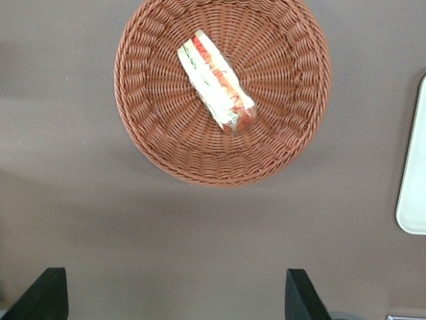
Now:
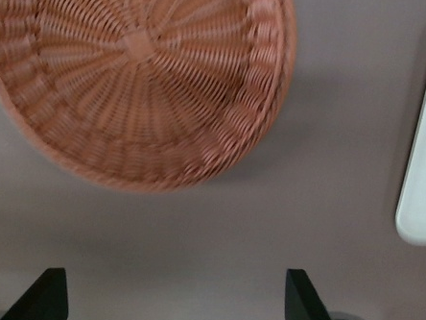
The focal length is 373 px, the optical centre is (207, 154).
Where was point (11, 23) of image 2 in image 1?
[135, 64]
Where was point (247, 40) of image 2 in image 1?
[294, 82]
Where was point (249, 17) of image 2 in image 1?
[296, 67]
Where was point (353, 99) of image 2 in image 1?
[364, 126]
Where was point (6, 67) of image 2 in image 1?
[128, 92]
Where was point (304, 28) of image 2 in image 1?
[331, 76]
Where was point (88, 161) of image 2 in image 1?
[176, 164]
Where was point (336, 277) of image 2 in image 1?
[352, 266]
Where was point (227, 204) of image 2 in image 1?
[271, 204]
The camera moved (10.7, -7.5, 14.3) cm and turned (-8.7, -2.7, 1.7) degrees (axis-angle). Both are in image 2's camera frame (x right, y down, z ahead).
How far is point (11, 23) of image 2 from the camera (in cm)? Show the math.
Match in image 1: (135, 64)
Lens distortion: small
Corrected for the turn = (135, 64) rotated by (8.7, 2.7, -1.7) degrees = (146, 4)
Disparity in x = 146 - 11 = 135 px
Pixels from centre = 146 - 207 = -61 px
Depth = (focal length * move right - pixels from centre * move ahead) / disparity = (373 * 10.7 - (-61) * 14.3) / 135 = (3991.1 - (-872.3)) / 135 = 4863.4 / 135 = 36.0 cm
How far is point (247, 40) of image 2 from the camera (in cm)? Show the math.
Match in image 1: (294, 82)
Lens distortion: small
Corrected for the turn = (294, 82) rotated by (8.7, 2.7, -1.7) degrees = (314, 17)
Disparity in x = 314 - 247 = 67 px
Pixels from centre = 314 - 207 = 107 px
Depth = (focal length * move right - pixels from centre * move ahead) / disparity = (373 * 10.7 - 107 * 14.3) / 67 = (3991.1 - 1530.1) / 67 = 2461 / 67 = 36.7 cm
